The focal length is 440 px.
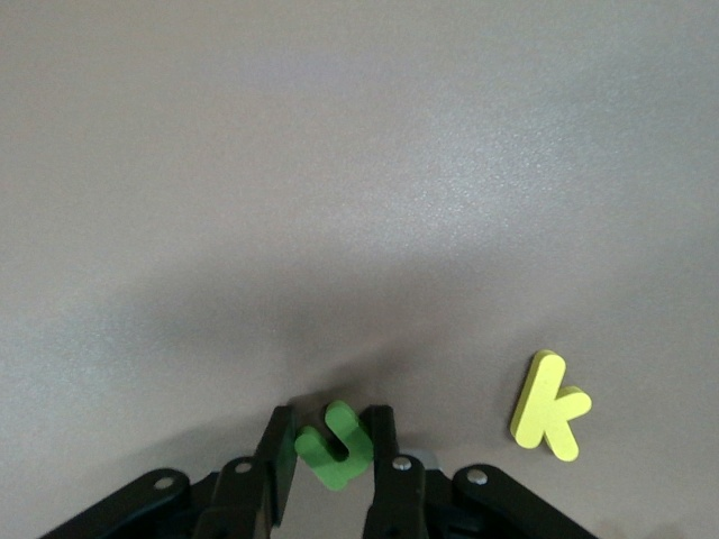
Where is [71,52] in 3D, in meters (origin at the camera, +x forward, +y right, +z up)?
(0.158, -0.107, 0.081)

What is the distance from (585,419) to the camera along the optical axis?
153 mm

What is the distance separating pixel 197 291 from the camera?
159 millimetres

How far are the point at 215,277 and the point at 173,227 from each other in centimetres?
2.4

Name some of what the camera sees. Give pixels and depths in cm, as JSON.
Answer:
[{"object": "green letter", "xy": [336, 469], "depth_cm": 15.1}]

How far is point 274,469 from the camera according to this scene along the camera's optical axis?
12.3 cm

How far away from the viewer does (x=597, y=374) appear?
0.499ft

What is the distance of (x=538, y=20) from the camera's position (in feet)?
0.487

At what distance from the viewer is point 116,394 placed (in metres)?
0.163

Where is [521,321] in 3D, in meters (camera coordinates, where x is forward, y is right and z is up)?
(0.153, 0.056, -0.018)

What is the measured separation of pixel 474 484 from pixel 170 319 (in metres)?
0.118

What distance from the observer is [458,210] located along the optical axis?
0.153 metres

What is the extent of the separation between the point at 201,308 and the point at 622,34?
176 millimetres

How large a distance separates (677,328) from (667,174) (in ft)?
0.175

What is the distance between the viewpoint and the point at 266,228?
15.7 cm
